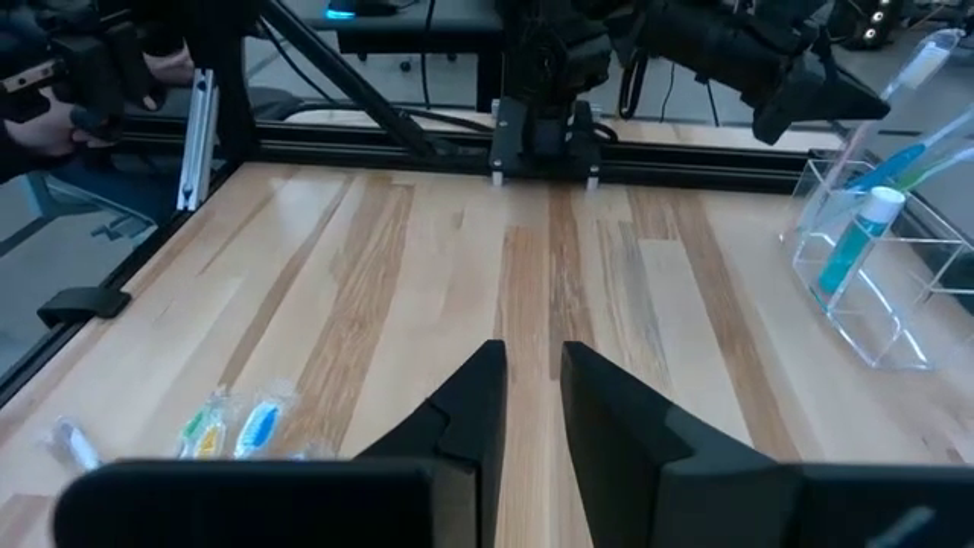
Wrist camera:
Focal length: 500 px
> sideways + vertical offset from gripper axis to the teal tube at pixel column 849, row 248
right: 0.287m, down: 0.066m
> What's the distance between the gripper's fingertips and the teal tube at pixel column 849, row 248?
~0.415m
